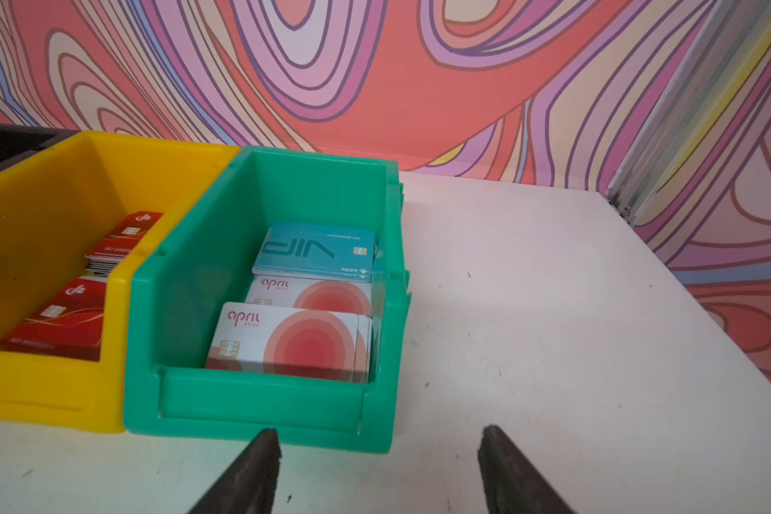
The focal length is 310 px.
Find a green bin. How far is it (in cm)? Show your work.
Location: (183, 398)
Edge pixels: (132, 285), (408, 307)
Span in pixels = sqrt((408 - 132)^2 + (307 - 285)^2) = 277 px
Real span: about 12.1 cm
Depth = focal length * real span / span in pixels = 310 * 12.1 / 277 = 13.5 cm
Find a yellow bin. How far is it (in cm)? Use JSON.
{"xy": [33, 218], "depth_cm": 19.6}
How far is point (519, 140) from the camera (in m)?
0.42
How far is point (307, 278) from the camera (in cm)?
22.9
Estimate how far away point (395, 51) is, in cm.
37.0
